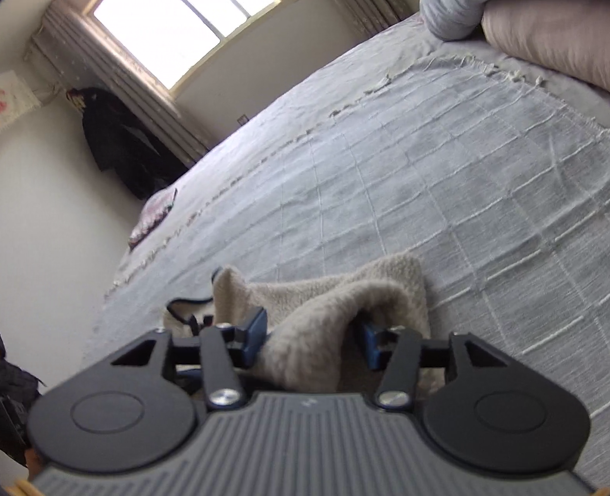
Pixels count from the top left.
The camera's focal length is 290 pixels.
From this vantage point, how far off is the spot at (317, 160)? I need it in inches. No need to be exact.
~21 inches
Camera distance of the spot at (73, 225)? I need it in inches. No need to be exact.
~60 inches
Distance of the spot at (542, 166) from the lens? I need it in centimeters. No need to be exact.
~21 centimeters
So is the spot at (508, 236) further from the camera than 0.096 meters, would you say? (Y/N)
Y
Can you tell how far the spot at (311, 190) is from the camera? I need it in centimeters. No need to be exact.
~46 centimeters
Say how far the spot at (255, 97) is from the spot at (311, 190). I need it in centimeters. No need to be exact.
~200 centimeters
